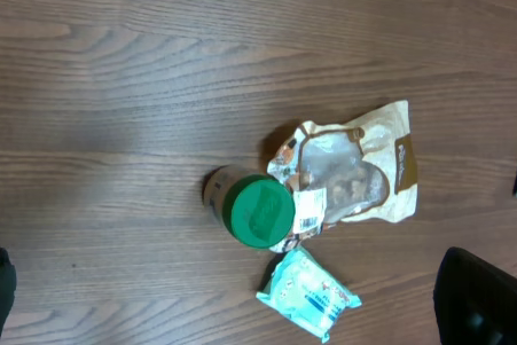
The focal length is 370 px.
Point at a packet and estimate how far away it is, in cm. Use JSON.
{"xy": [305, 293], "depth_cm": 43.5}
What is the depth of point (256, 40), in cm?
41.4
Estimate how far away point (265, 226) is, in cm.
34.0
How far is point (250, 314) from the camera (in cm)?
44.0
